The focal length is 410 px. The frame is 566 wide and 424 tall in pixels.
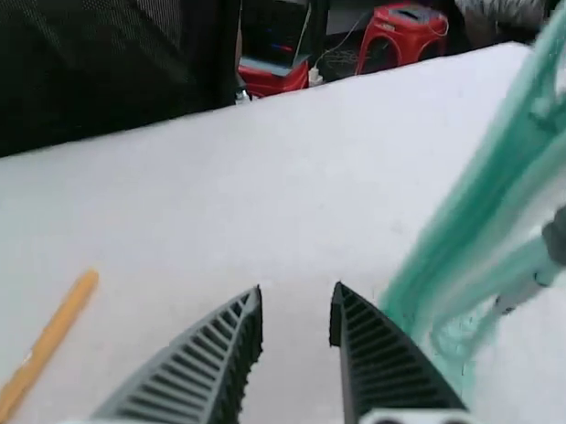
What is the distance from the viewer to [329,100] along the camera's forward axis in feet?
1.539

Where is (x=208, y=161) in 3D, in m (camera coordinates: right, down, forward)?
(-0.069, -0.047, 0.388)

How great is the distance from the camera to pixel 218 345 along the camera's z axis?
0.331 feet

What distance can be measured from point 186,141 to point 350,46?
2012 mm

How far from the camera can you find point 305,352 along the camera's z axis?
9.89 inches

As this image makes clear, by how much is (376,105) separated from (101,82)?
12.86 inches

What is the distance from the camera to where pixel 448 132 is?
0.424 m

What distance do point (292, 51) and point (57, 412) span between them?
3.757 ft

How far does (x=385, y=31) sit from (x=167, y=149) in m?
1.617

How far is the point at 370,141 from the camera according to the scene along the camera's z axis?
0.413 meters

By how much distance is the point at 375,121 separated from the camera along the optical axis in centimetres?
43.9

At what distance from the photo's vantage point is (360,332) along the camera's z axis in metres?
0.101

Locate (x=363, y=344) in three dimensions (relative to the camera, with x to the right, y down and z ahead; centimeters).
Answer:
(1.9, 3.1, 9.6)

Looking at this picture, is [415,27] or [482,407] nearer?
[482,407]

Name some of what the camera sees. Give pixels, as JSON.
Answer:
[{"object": "pouch", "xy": [479, 270]}]

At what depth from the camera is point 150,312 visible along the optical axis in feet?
0.891

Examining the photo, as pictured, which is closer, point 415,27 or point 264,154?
point 264,154

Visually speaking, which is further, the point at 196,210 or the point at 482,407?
the point at 196,210
